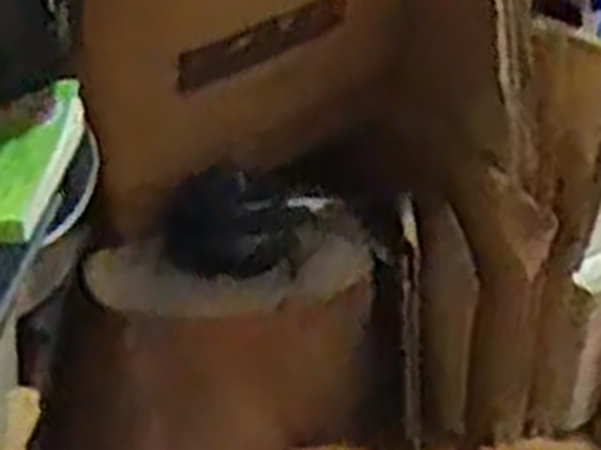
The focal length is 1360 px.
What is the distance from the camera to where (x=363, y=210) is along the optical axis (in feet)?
4.740

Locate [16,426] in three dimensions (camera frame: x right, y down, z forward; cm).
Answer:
(-24.7, 17.5, 118.8)

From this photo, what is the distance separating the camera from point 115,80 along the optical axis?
47.60 inches

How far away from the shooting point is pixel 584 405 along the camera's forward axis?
1.518 meters

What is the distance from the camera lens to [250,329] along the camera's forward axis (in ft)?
4.257

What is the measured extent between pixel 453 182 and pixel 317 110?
16.4 centimetres

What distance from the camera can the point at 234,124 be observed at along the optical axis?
1.311m

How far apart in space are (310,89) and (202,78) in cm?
13.3

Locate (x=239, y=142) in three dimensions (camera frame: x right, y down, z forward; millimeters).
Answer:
(-61, -83, 1350)

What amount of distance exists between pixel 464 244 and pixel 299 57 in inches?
11.26

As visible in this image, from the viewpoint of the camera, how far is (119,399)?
1.307m

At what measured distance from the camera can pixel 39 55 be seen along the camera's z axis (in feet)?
3.090

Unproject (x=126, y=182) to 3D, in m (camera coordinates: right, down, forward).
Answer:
(-0.169, -0.041, 1.322)

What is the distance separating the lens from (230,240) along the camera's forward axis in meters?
1.264

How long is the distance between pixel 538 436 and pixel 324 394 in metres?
0.289

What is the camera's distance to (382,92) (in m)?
1.409

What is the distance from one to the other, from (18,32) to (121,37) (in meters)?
0.290

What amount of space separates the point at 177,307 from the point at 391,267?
219mm

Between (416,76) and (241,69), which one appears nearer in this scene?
(241,69)
